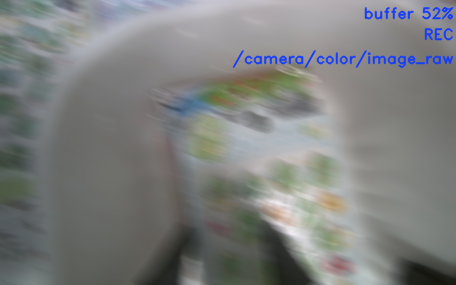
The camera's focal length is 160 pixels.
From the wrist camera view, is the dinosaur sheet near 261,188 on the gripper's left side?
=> no
